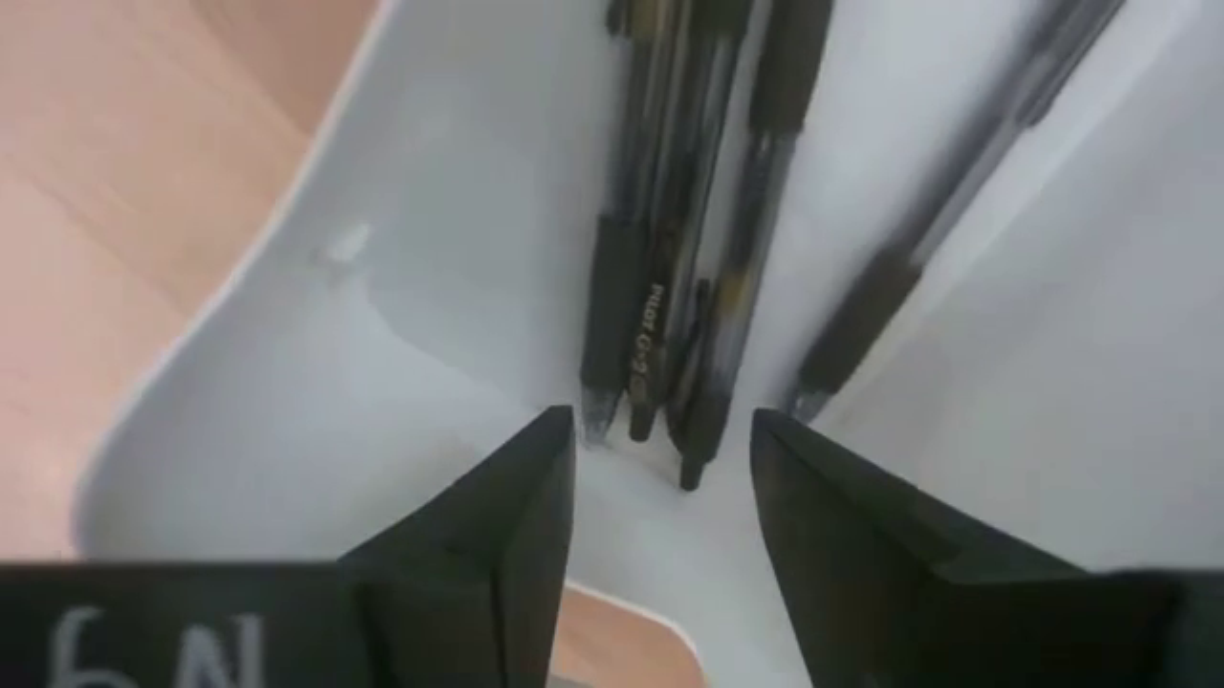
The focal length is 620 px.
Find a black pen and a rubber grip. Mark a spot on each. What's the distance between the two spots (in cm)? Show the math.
Black pen: at (695, 107), depth ~ 12.4 cm
Rubber grip: at (788, 67), depth ~ 12.1 cm
Offset across the image ~ 1.9 cm
Depth offset = 12.4 - 12.1 = 0.3 cm
Distance = sqrt(offset across the image**2 + depth offset**2) = sqrt(1.9**2 + 0.3**2) = 1.9 cm
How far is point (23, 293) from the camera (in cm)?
12.9
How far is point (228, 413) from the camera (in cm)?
14.6
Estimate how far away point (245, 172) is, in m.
0.125
